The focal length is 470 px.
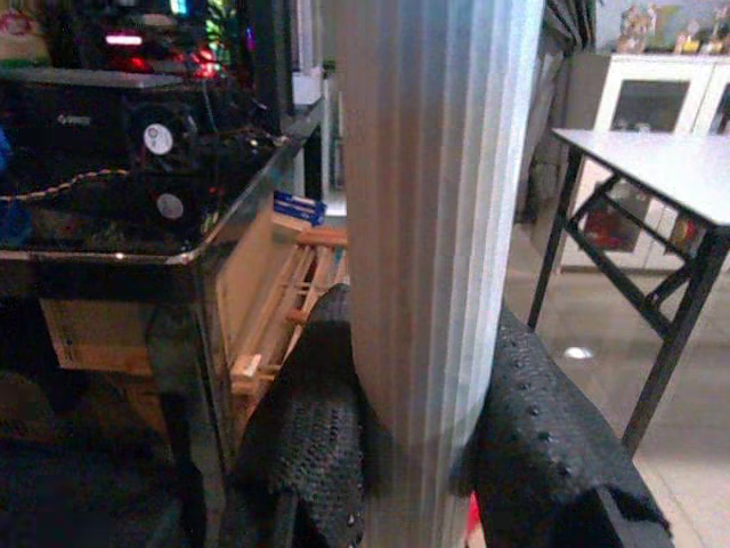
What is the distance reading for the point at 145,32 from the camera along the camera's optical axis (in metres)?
1.076

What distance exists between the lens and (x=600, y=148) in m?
1.077

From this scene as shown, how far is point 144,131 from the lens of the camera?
801 mm

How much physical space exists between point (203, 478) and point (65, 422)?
1.089ft

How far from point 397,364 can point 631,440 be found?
104.9cm

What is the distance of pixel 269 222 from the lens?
1076mm

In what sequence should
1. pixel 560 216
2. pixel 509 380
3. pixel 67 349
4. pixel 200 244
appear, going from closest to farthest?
pixel 509 380
pixel 200 244
pixel 67 349
pixel 560 216

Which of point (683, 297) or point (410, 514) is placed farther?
point (683, 297)

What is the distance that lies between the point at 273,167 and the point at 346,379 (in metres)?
0.931

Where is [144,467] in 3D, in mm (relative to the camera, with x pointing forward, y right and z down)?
(830, -400, 354)

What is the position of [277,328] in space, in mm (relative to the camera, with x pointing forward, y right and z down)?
(819, -157, 101)

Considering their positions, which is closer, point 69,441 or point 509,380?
point 509,380

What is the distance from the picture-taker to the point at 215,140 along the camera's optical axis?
1.026 meters

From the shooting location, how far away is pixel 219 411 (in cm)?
69.2

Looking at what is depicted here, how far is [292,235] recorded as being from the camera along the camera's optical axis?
48.53 inches

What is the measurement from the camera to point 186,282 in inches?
22.44

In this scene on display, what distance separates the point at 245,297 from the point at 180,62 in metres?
0.649

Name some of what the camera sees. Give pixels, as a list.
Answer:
- broom handle (432, 228)
